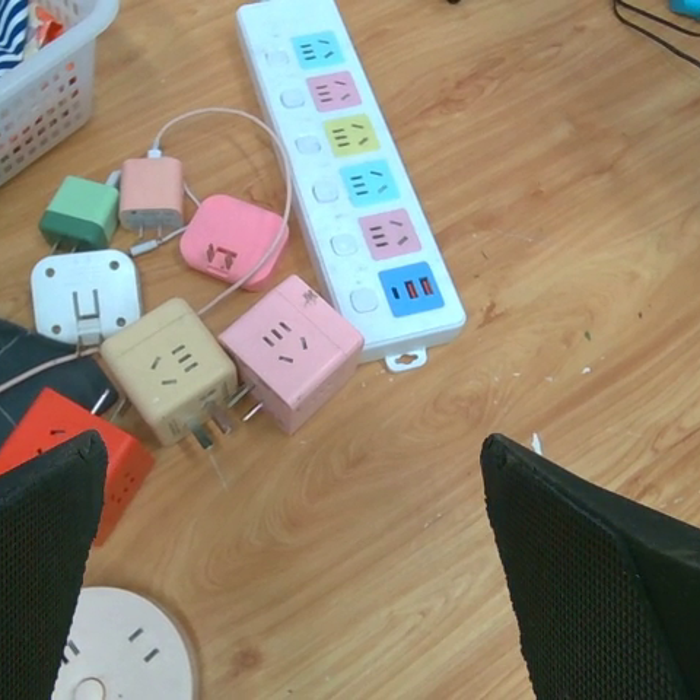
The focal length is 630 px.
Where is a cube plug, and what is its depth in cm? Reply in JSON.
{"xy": [292, 343], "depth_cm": 34.7}
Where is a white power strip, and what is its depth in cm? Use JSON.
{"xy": [369, 236], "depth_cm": 40.9}
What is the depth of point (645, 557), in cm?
7.6
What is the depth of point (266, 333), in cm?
34.9
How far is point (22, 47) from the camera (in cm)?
42.4
